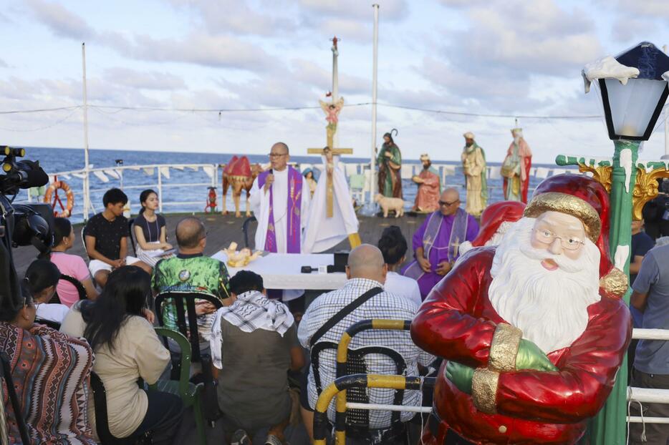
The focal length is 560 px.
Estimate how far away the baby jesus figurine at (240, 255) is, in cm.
521.5
